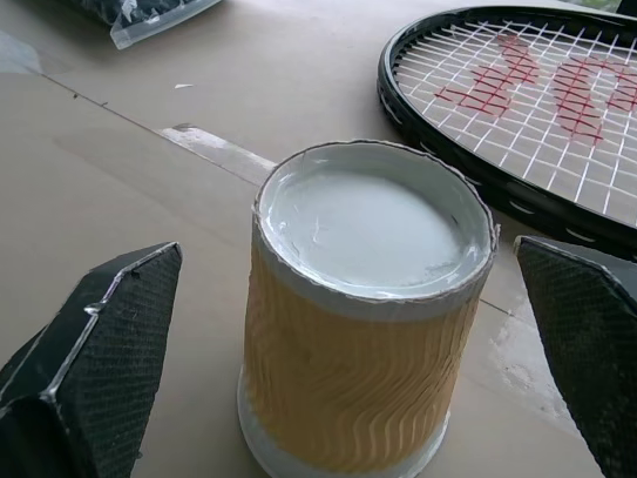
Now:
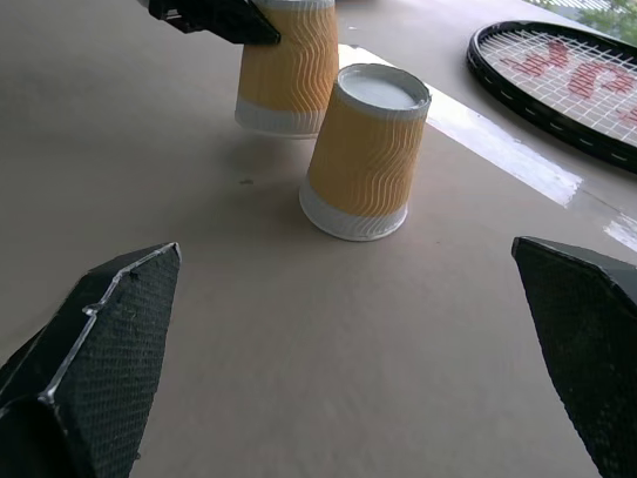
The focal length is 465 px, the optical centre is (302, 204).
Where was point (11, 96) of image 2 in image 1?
out of view
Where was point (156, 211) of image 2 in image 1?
out of view
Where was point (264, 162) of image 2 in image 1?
out of view
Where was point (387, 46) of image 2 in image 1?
[243, 109]
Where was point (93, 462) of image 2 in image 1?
on the gripper
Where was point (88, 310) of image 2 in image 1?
on the gripper
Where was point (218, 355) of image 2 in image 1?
out of view
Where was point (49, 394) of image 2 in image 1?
on the gripper
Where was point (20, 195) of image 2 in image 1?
out of view
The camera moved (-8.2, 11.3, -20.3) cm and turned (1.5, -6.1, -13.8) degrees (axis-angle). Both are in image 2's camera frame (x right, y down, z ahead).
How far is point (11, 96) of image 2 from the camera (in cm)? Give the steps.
In image 1: out of view, so can't triangulate
Depth by eye ≈ 33.3 cm
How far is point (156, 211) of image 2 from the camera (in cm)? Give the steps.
In image 1: out of view, so can't triangulate
Depth by eye ≈ 27.1 cm
